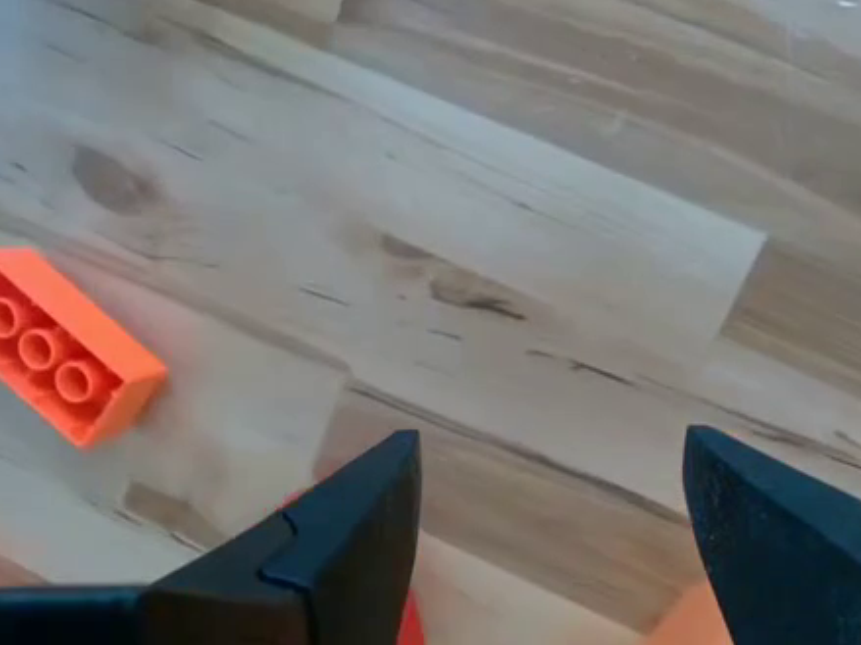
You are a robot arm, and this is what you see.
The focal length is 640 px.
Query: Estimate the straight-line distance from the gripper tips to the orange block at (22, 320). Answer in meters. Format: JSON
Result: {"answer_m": 0.191}
